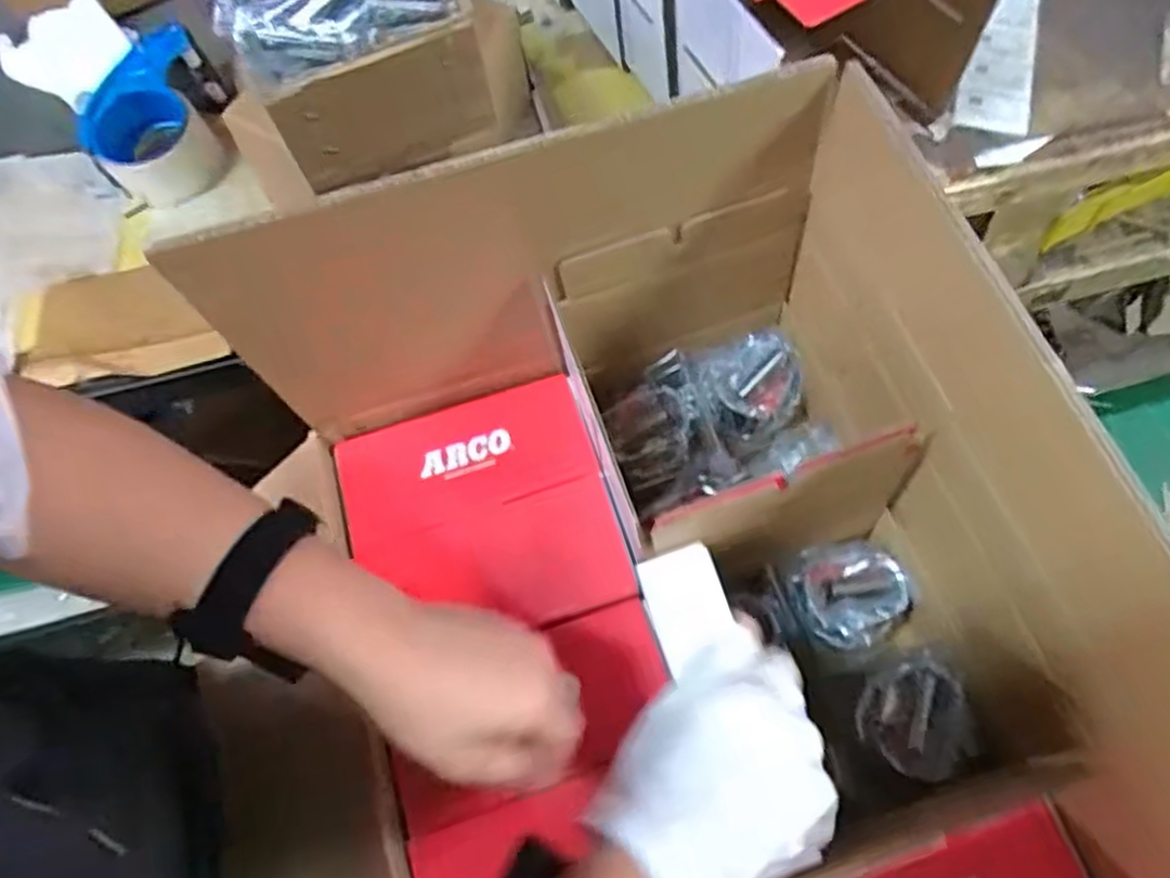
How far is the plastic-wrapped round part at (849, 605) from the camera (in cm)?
53.8
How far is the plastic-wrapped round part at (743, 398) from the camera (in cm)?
60.0
